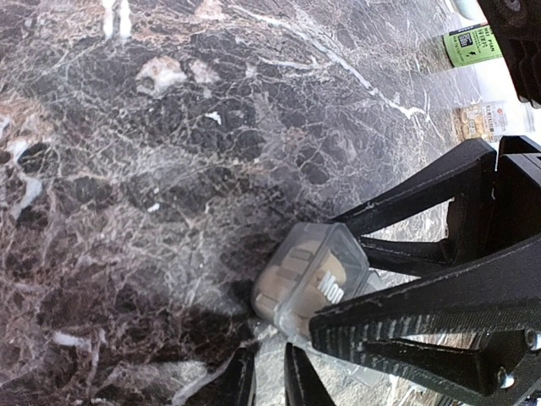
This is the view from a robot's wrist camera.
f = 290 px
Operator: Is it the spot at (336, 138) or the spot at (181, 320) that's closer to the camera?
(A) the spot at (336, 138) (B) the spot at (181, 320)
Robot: B
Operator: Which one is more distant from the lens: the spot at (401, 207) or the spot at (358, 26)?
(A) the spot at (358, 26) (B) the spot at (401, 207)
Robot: A
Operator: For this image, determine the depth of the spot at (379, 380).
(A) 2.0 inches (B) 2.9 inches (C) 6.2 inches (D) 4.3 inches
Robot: C
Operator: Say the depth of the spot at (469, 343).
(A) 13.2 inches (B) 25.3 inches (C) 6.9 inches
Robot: A
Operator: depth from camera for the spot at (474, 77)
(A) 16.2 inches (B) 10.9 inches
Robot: A
